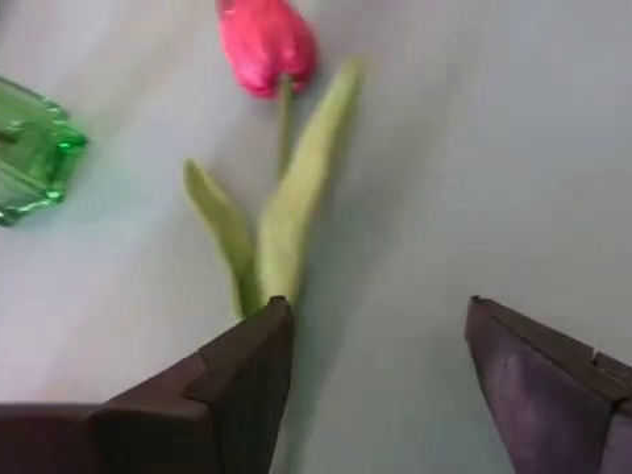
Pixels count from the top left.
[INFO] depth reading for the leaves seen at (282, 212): 5.6 in
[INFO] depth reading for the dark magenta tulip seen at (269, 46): 6.1 in
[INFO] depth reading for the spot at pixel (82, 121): 8.5 in
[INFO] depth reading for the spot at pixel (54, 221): 7.8 in
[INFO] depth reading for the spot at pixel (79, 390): 6.4 in
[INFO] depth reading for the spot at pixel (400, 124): 5.8 in
